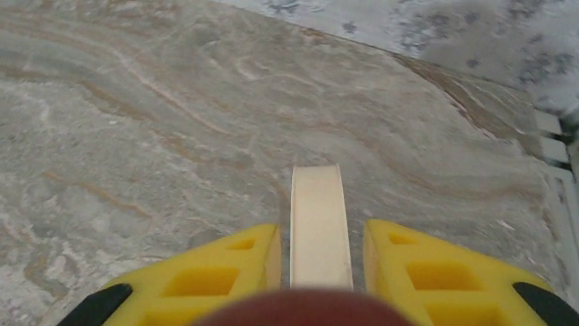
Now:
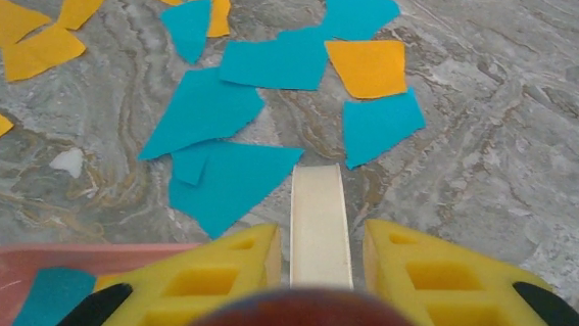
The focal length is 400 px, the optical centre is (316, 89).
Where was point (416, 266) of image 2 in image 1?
on the gripper
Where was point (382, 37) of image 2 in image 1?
out of view
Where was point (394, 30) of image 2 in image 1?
out of view
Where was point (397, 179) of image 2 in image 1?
out of view
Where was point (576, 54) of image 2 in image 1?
[214, 206]
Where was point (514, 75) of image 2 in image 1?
[92, 271]
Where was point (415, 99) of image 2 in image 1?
out of view
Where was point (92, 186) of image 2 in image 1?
out of view
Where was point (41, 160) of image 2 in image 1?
out of view
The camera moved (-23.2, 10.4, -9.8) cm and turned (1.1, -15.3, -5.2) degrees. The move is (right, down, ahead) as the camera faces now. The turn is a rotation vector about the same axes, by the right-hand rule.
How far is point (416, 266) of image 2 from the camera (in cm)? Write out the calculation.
Match in image 1: it moves with the camera, so can't triangulate
Estimated depth ≈ 7.0 cm
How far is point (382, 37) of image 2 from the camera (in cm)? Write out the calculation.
Match in image 1: out of view, so can't triangulate
Estimated depth ≈ 33.8 cm
